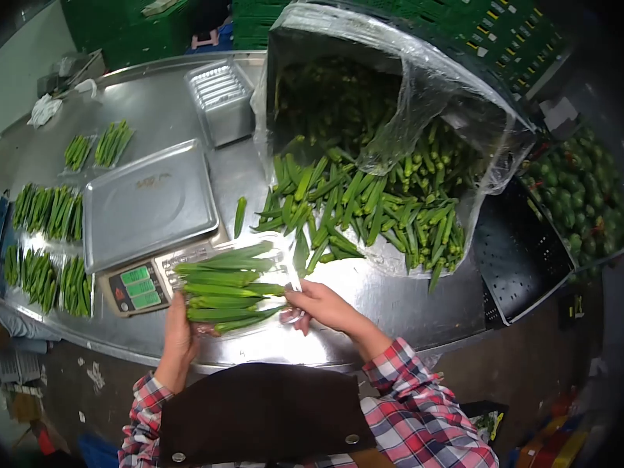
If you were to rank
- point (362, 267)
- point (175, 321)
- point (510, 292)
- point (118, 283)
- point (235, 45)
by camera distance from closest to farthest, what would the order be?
point (175, 321) < point (118, 283) < point (362, 267) < point (510, 292) < point (235, 45)

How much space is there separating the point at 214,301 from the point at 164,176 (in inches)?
12.32

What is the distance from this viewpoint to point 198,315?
1.054ft

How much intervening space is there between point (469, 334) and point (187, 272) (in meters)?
0.741

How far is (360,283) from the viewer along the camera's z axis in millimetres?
552

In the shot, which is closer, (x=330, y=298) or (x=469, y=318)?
(x=330, y=298)

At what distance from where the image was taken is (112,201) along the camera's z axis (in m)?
0.400

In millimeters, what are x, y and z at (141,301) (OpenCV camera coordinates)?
(-371, 148, 415)

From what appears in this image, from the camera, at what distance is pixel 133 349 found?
1.300 ft

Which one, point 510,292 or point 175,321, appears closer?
point 175,321

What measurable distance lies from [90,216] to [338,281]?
0.611m

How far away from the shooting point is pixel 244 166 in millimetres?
619

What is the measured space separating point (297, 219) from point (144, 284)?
0.379 meters

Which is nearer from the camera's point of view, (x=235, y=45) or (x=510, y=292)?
(x=510, y=292)

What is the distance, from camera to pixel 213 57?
2.296ft

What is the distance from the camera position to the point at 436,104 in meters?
0.352

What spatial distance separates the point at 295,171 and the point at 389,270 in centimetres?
33.2

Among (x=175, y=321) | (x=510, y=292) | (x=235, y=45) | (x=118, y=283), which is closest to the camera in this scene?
(x=175, y=321)

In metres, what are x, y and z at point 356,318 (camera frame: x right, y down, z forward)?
(0.067, 0.125, 0.338)

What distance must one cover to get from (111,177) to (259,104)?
38.9cm

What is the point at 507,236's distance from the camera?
893 mm

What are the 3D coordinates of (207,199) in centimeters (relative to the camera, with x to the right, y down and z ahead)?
(-20.8, -6.9, 44.3)

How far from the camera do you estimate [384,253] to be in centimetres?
58.7
